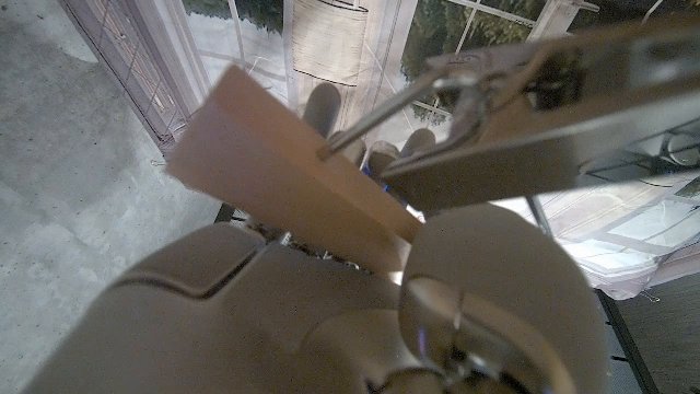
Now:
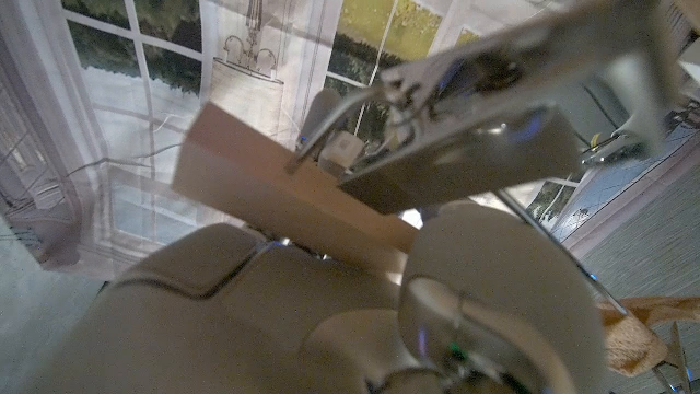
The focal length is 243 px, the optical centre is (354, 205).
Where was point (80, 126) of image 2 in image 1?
[192, 72]
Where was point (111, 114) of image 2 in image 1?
[213, 59]
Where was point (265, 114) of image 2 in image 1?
[346, 52]
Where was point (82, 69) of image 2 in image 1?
[187, 16]
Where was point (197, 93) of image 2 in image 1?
[280, 32]
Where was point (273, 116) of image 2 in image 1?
[355, 53]
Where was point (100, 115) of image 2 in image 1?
[205, 61]
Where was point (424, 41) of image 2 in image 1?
out of view
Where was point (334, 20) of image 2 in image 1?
out of view
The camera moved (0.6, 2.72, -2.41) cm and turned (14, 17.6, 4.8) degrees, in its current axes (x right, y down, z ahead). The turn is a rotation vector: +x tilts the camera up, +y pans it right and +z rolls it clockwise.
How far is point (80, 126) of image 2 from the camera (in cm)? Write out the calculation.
Same point in image 1: (192, 72)
Lens distortion: small, but non-square pixels can throw off triangulation
Estimated depth ≈ 42.5 cm
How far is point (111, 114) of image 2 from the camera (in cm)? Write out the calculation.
Same point in image 1: (213, 59)
Lens distortion: small, but non-square pixels can throw off triangulation
Estimated depth ≈ 42.0 cm
